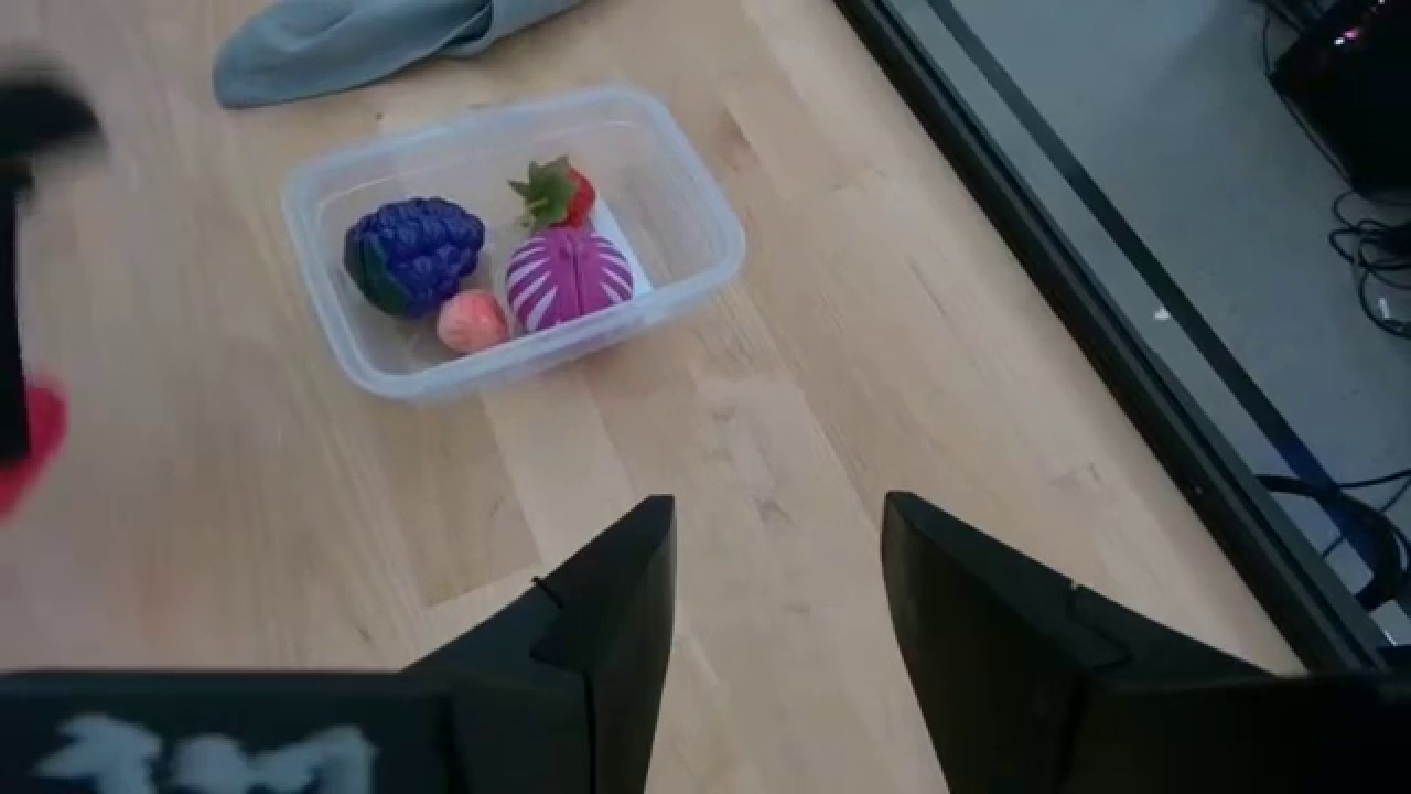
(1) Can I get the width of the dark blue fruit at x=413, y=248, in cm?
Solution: 5.7 centimeters
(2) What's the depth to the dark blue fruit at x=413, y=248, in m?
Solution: 0.295 meters
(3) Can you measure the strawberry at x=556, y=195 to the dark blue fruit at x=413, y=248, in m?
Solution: 0.074 meters
